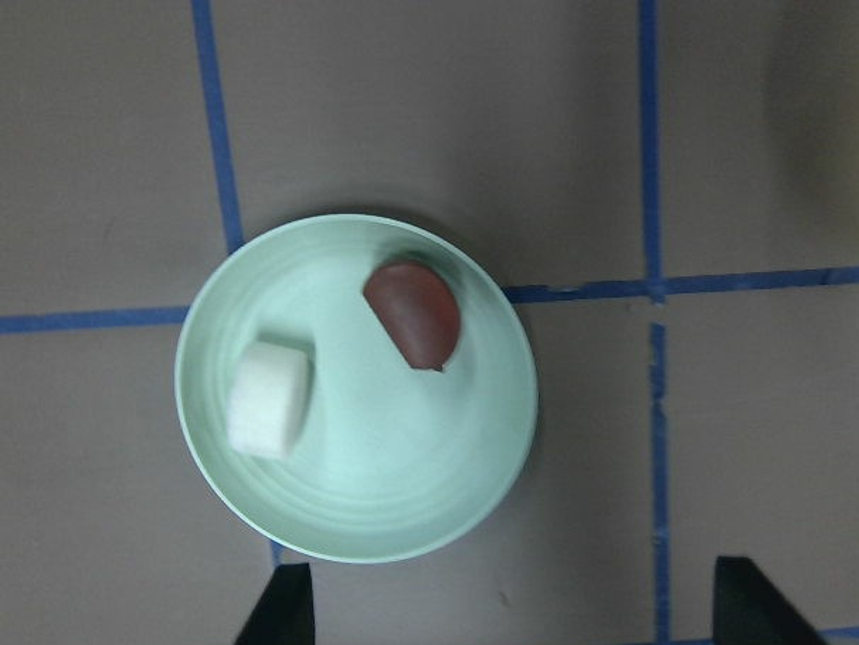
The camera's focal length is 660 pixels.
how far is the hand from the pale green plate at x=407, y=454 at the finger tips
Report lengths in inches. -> Approximately 9.5 inches
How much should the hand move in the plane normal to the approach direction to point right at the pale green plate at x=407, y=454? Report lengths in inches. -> 1.7 inches left; 1.4 inches down
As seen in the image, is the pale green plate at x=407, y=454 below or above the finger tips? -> Above
